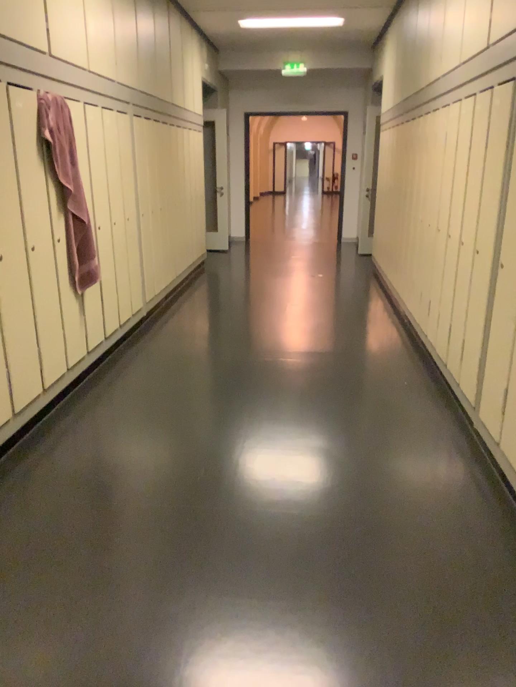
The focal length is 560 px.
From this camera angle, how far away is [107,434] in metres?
3.04

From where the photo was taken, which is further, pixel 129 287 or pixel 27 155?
pixel 129 287

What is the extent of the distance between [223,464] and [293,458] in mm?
348

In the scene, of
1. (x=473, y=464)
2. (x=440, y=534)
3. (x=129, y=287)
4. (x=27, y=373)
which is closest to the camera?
(x=440, y=534)

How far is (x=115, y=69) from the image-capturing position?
408cm

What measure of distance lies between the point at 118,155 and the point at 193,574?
328cm

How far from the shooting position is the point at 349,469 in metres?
2.71

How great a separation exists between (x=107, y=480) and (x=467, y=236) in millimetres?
2247

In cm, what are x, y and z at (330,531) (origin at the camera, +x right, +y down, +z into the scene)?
(29, 78, 225)

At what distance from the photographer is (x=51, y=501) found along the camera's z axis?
8.02ft

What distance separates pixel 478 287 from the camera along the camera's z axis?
2.87 meters

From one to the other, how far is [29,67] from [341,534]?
272cm

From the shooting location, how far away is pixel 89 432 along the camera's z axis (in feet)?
10.1

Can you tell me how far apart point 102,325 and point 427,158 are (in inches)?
106

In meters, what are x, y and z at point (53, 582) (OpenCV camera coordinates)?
(-0.71, 0.86, 1.97)

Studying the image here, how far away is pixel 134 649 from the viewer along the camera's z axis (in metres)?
1.70

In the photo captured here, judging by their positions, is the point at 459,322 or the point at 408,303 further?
the point at 408,303

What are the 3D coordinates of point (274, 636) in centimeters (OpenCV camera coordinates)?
(5, 93, 175)

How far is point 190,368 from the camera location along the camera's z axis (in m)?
4.01

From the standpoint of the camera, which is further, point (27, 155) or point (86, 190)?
point (86, 190)

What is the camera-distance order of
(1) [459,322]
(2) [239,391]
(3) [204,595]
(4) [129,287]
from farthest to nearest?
(4) [129,287] > (2) [239,391] > (1) [459,322] > (3) [204,595]

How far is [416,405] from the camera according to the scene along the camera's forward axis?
342cm

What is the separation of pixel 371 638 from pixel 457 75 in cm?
299
